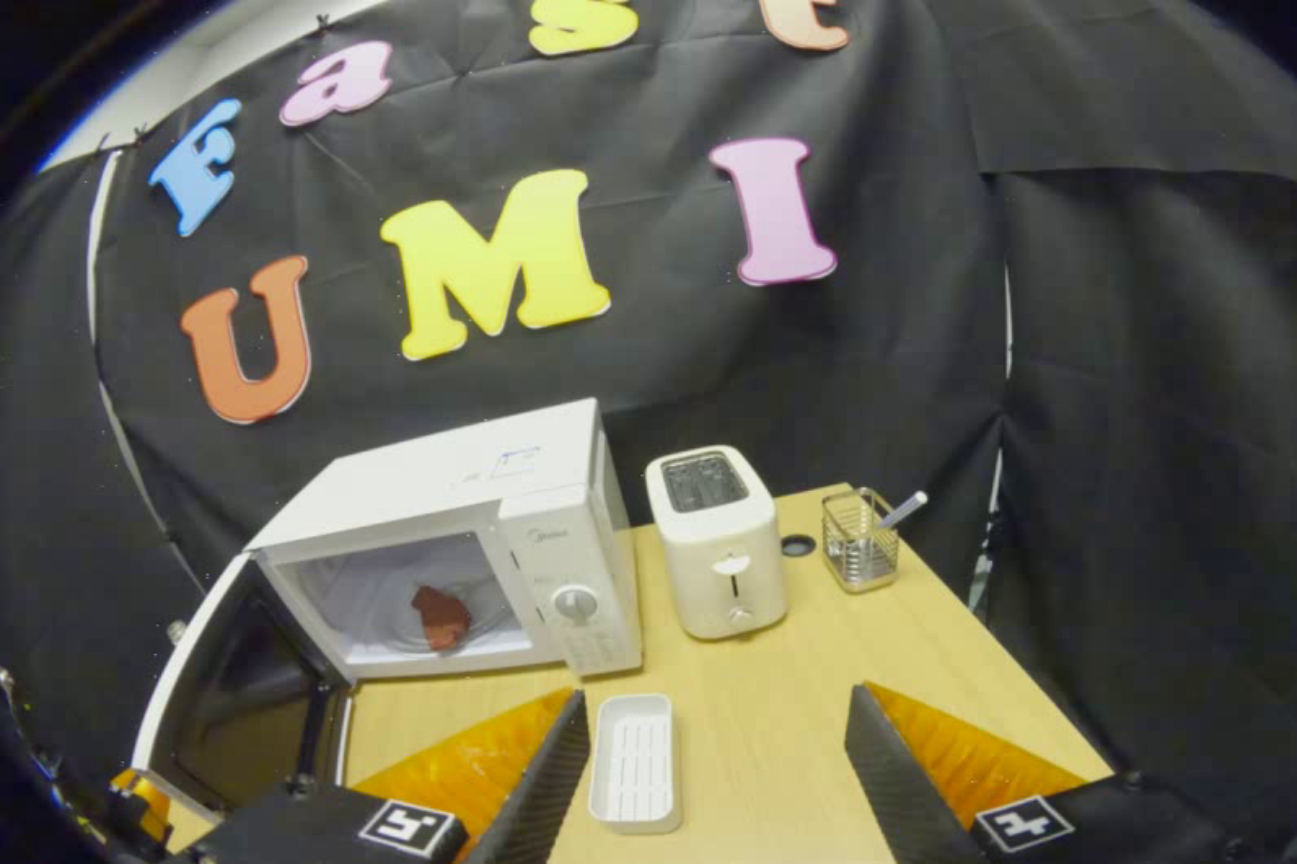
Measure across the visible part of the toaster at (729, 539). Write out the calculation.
Real size ~ 11.8 cm
Edges: (665, 555), (779, 528)
Size in the image = sqrt((779 - 665)**2 + (555 - 528)**2) = 117 px
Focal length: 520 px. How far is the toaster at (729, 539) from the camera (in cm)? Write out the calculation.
Distance from the camera = focal length * real size / size in the image = 520 * 11.8 / 117 = 52.4 cm
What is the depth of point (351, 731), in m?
0.459
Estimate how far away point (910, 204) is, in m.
0.739
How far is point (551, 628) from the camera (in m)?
0.480
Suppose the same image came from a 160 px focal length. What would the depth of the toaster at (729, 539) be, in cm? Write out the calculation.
Distance from the camera = focal length * real size / size in the image = 160 * 11.8 / 117 = 16.1 cm
